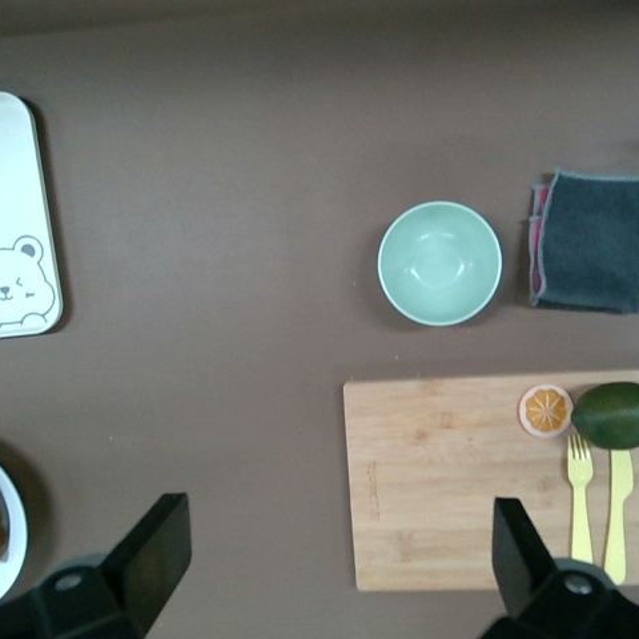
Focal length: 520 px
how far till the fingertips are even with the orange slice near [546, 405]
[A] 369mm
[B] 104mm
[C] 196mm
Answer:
A
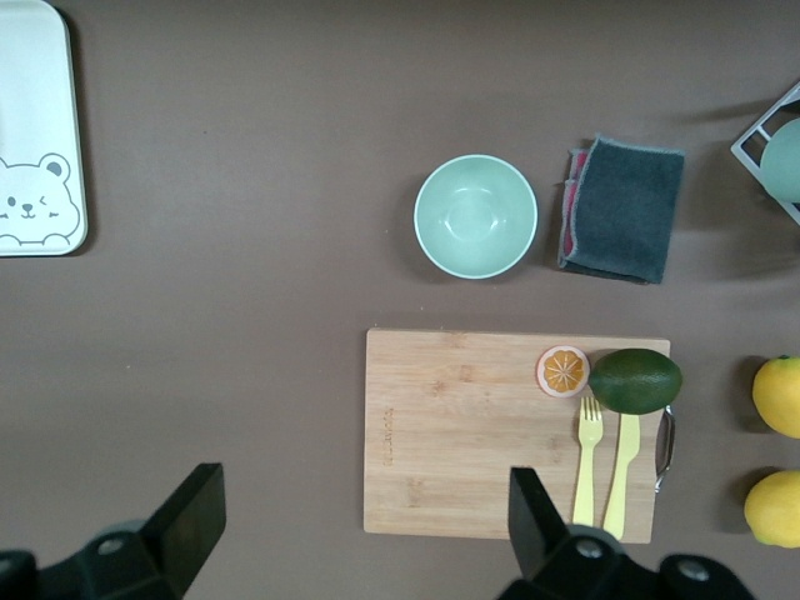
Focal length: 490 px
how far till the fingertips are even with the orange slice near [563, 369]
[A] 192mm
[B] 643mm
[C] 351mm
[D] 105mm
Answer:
C
